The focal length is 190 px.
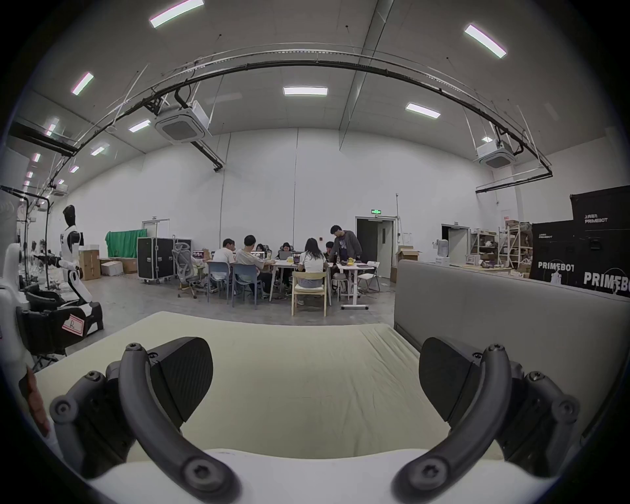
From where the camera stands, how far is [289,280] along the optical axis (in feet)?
15.263

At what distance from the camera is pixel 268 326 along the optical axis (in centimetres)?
128.6

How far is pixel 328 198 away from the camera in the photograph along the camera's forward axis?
6.035m

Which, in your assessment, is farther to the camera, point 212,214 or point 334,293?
point 212,214

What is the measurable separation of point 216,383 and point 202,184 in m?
7.038

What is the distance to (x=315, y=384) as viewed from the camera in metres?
0.679

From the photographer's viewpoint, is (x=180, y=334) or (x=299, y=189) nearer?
(x=180, y=334)

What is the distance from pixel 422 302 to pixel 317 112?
6.359 meters

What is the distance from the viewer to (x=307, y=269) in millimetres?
2922

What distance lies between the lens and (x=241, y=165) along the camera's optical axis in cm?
582.8

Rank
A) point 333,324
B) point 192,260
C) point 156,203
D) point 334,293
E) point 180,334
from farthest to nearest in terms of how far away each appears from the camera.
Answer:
point 156,203
point 334,293
point 192,260
point 333,324
point 180,334

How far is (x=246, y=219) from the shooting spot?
590.0 centimetres

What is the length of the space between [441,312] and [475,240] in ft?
28.532

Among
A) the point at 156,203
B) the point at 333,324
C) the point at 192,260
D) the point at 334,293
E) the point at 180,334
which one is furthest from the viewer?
the point at 156,203

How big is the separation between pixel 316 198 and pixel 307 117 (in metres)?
2.900

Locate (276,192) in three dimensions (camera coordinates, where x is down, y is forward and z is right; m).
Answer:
(-1.980, 5.929, -1.277)

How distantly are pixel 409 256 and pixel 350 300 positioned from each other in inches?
123.43

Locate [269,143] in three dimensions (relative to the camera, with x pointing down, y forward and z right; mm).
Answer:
(-3899, 5854, -1624)

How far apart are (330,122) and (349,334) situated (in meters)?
6.769

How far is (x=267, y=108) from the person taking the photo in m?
4.654

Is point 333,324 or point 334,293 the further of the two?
point 334,293

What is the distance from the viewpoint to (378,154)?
6079 millimetres

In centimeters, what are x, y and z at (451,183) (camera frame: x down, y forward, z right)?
(-298.4, 630.7, 590.2)
